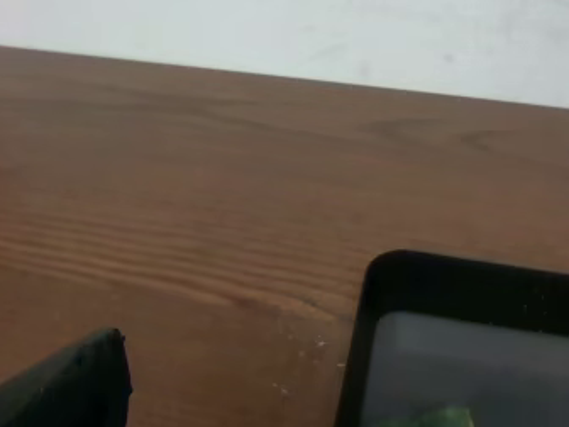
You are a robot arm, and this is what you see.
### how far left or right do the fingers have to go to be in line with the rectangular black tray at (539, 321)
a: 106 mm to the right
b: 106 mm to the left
a

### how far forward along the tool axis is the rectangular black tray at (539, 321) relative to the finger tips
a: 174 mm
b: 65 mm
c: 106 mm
a

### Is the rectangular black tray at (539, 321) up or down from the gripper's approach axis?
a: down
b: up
a

